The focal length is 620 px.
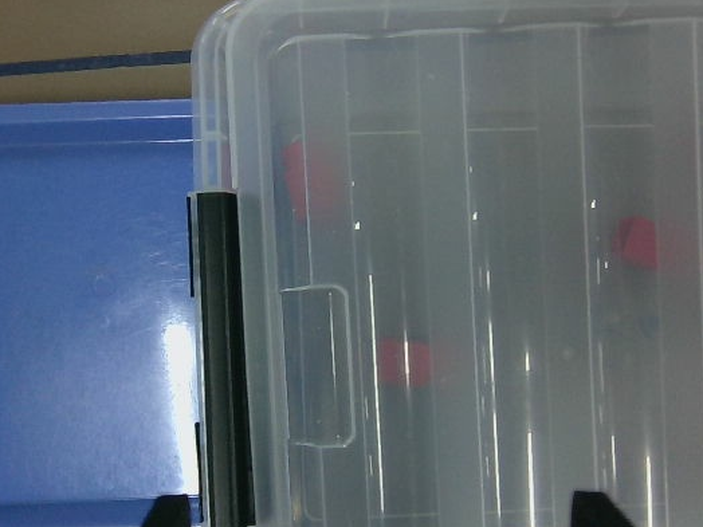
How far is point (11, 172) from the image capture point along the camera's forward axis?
0.478 metres

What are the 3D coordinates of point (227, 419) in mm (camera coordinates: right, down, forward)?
(-64, 80, 316)

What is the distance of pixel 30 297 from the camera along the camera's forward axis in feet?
1.571

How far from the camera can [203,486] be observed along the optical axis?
0.322m

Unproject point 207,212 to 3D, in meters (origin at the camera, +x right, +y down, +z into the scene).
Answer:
(-0.073, -0.026, 0.314)

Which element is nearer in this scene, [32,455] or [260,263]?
[260,263]

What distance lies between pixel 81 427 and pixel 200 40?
0.321 metres

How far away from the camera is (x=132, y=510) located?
1.562 ft

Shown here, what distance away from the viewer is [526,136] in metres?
0.331

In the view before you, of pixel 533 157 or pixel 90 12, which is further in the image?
pixel 90 12

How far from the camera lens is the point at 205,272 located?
315mm

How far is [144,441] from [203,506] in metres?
0.185

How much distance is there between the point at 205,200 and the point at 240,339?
74 mm

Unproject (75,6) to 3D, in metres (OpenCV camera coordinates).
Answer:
(-0.216, -0.202, 0.483)

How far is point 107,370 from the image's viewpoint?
0.482 meters

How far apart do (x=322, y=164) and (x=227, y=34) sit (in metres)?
0.083

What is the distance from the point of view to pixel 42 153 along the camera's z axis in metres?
0.479

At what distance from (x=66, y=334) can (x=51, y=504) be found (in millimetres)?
135

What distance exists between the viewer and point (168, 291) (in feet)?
1.588
